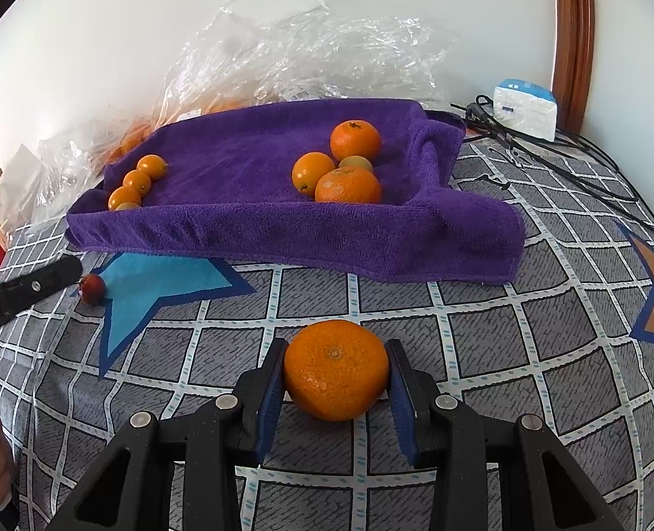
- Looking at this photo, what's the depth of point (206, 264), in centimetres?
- That's 17.9 centimetres.
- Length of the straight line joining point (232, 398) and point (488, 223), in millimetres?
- It comes to 134 millimetres.
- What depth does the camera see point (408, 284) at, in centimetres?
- 15.0 centimetres or so.
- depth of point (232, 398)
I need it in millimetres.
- Looks like 76 millimetres.
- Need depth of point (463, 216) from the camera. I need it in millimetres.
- The depth is 130 millimetres.
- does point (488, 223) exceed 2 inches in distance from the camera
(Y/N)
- Y
